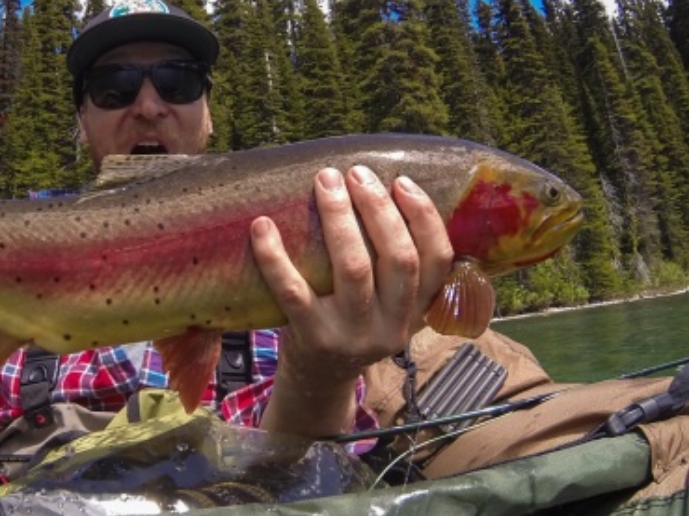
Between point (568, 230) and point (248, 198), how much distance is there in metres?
1.05

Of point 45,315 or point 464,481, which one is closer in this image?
point 464,481

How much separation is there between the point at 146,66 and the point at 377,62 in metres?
34.9

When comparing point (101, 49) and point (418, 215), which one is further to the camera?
point (101, 49)

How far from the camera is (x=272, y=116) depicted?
4464cm

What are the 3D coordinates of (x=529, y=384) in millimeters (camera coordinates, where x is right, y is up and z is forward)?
(731, -511, 3488)

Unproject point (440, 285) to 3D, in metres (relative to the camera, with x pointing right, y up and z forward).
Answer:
(0.30, -0.09, 2.72)

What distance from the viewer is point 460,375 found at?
342cm

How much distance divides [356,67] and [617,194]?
18594 millimetres

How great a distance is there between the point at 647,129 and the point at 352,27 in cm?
2251

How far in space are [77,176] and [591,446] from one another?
3902 cm

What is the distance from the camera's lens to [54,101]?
135 feet

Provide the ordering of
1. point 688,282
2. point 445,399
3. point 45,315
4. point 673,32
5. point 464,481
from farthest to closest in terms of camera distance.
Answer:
point 673,32 > point 688,282 > point 445,399 > point 45,315 > point 464,481

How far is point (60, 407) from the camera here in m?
3.17

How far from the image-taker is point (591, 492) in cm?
229

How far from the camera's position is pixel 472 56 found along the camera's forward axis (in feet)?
179

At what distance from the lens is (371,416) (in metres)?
3.49

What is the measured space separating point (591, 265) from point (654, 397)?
126 feet

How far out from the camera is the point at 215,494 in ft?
8.09

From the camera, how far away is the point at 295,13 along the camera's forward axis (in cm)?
6389

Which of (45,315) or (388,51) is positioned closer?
(45,315)

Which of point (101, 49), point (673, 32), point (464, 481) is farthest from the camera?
point (673, 32)

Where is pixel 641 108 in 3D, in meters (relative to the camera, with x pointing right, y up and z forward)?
(18.79, 9.62, 56.91)
